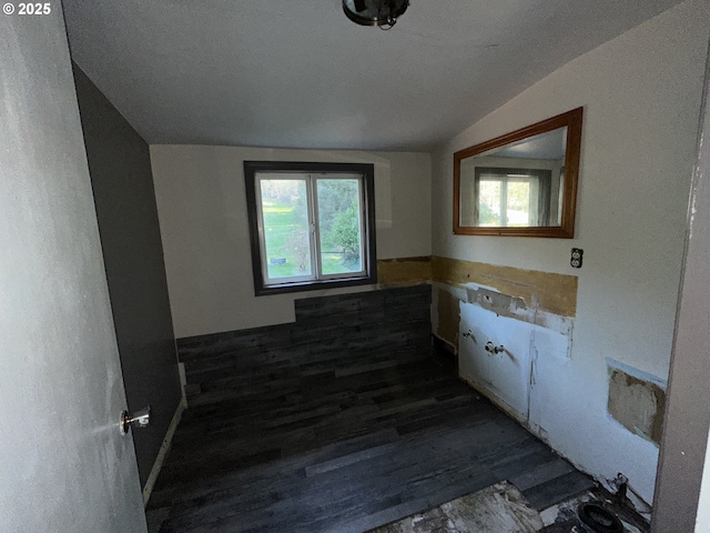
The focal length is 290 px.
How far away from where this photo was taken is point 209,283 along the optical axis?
2.43 meters

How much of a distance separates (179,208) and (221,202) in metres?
0.31

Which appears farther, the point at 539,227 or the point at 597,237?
the point at 539,227

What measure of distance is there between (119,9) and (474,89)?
1750 millimetres

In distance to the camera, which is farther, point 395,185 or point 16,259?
point 395,185

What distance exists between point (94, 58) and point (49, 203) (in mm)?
1179

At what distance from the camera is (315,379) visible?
109 inches

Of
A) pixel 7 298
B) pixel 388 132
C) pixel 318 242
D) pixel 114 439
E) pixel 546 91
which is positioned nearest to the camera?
pixel 7 298

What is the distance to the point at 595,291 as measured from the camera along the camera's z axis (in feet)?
5.07

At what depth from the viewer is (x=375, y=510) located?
151 cm

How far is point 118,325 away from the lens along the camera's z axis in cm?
143

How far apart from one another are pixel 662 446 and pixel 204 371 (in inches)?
109

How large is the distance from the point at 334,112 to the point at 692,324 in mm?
1939

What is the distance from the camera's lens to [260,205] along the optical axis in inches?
100

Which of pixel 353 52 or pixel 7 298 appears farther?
pixel 353 52

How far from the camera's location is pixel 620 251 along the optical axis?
1.41m

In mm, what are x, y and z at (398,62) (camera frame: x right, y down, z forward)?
(221, -1025, 1438)

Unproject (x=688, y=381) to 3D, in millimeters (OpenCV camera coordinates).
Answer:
(468, 161, 401)

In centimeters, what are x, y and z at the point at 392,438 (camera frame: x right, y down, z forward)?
(26, 121, 201)

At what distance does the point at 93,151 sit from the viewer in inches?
53.4

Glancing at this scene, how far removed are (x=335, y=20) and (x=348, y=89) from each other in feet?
1.55

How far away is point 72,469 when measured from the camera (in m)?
0.53

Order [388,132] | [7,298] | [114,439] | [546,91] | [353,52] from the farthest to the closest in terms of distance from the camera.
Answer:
[388,132]
[546,91]
[353,52]
[114,439]
[7,298]
